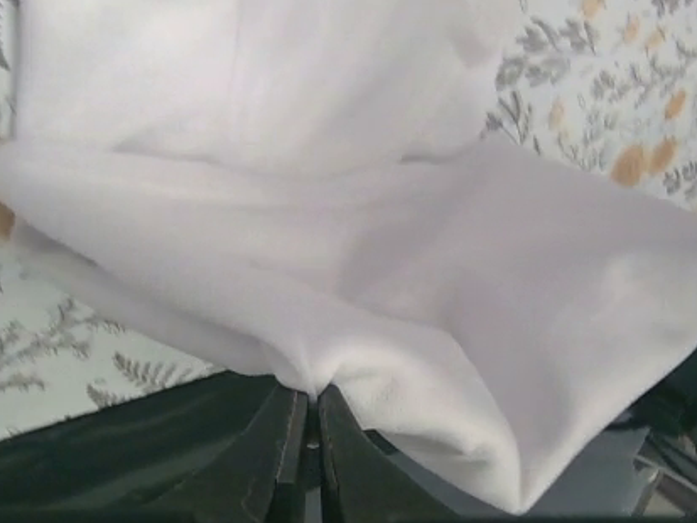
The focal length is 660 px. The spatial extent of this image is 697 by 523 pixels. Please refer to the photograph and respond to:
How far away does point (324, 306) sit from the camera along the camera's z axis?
6.66 inches

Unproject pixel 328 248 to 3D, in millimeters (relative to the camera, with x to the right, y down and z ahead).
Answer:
(-9, -5, 282)

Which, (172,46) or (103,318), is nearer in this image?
(172,46)

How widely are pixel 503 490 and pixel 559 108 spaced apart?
0.930 feet

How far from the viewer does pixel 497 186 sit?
0.308 metres

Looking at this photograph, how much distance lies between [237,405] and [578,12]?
0.939 ft

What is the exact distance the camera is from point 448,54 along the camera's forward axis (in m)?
0.333

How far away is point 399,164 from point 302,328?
19.7 centimetres

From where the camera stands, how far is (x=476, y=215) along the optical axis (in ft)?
0.963

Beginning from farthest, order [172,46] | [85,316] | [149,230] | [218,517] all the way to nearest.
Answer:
1. [85,316]
2. [172,46]
3. [149,230]
4. [218,517]

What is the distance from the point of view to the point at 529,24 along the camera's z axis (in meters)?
0.362

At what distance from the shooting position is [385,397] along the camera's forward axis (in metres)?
0.155

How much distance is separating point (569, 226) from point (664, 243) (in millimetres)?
36

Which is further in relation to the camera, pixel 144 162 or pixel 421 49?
pixel 421 49

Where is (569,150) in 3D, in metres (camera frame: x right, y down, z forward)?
(0.140, -0.069, 0.433)

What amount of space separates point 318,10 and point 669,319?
180mm

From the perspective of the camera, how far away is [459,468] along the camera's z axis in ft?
0.580

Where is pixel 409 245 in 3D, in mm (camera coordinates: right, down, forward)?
(26, -6, 286)

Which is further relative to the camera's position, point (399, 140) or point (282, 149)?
point (399, 140)

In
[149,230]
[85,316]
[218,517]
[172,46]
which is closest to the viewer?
[218,517]

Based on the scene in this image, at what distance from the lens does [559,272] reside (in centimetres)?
24.7

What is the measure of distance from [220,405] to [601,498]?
60.2 cm

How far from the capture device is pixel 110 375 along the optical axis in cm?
30.2
